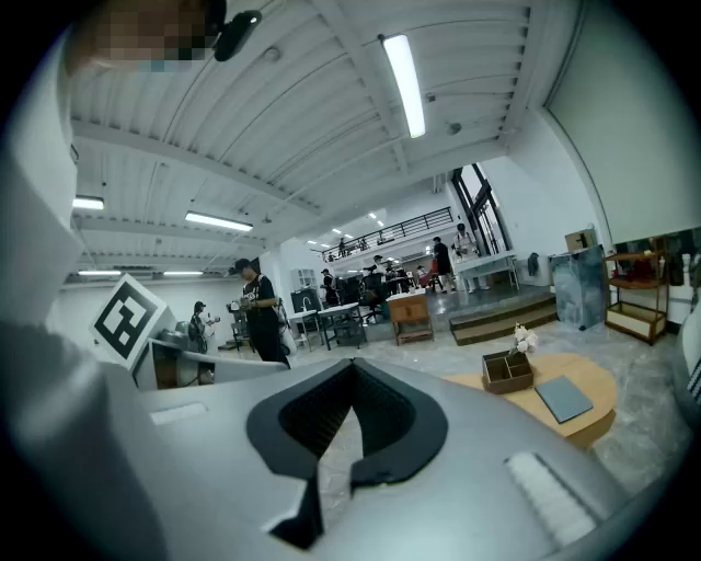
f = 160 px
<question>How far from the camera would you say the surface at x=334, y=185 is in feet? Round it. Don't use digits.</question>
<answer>Nine feet</answer>
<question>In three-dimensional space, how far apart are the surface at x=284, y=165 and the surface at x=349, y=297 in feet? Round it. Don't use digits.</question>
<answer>Nine feet</answer>
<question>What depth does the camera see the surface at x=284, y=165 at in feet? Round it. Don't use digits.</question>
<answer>Six feet</answer>
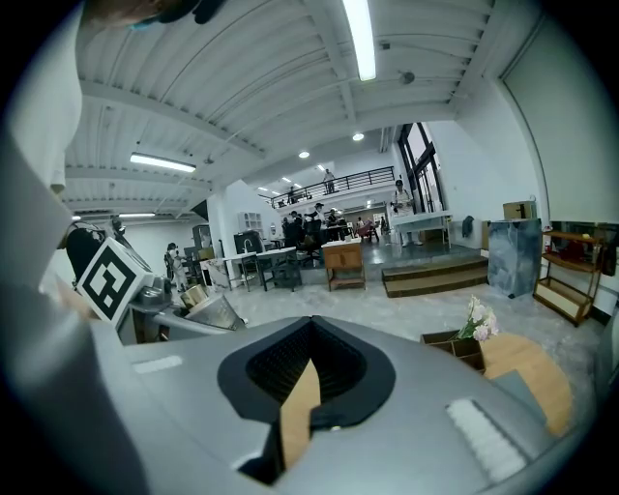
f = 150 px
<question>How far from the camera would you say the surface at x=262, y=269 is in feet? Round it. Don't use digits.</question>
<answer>Nine feet</answer>
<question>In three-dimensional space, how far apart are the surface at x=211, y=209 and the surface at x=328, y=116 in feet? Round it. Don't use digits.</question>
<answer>Twelve feet</answer>
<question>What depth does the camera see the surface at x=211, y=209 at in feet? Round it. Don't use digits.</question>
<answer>Twelve feet</answer>
